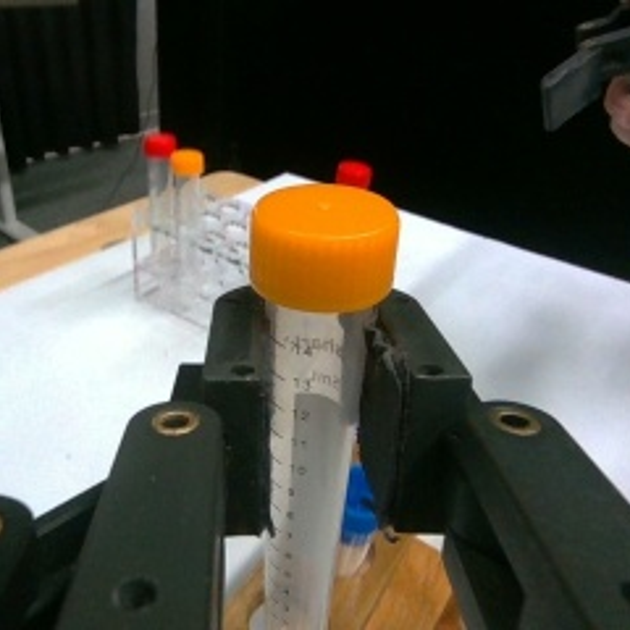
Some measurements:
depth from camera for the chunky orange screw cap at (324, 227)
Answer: Maybe 7.5 cm.
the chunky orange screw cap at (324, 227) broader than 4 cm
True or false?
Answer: False
